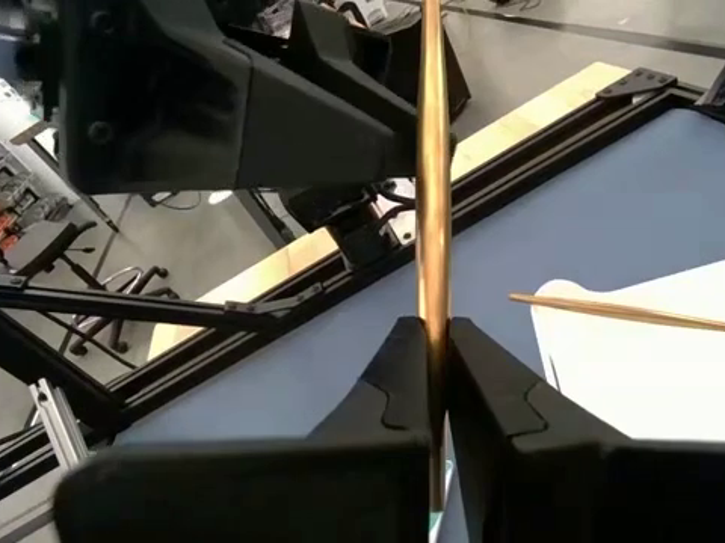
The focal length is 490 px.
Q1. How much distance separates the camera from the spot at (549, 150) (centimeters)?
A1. About 56.1 cm from the camera.

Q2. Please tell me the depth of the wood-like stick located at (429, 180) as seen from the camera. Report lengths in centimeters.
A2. Looks like 11.2 cm.

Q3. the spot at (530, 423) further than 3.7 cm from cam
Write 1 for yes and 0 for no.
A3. 1

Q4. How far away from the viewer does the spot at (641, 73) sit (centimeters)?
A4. 55.6 cm or so.

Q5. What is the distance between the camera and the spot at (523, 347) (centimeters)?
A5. Roughly 38.3 cm.

